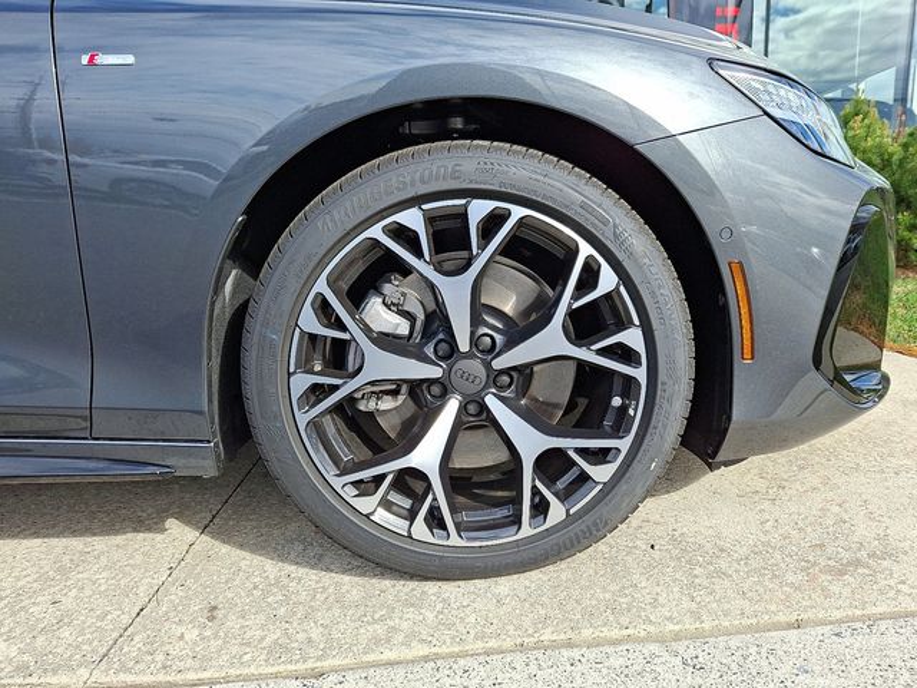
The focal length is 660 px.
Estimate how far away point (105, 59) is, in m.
0.92
